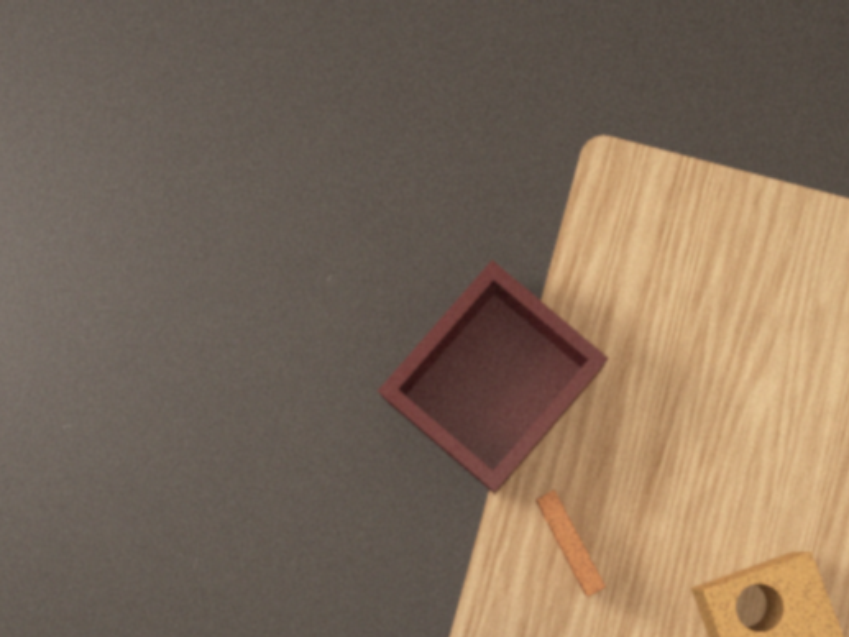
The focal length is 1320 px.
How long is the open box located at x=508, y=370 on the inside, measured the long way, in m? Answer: 0.092
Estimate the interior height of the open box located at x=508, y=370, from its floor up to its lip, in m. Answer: 0.050
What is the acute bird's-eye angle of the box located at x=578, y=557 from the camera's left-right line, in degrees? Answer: 63
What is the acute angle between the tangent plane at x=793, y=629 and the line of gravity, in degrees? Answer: 90
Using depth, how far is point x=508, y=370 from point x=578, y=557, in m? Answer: 0.133
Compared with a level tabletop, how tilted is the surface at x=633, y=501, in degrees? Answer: 0
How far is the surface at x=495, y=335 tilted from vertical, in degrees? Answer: 90
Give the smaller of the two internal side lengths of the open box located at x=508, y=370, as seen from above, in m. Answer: 0.078
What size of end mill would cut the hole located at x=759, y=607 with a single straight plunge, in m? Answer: 0.030
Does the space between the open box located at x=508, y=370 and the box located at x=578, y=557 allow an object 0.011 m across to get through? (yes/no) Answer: Yes.
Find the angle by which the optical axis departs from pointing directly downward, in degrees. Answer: 11
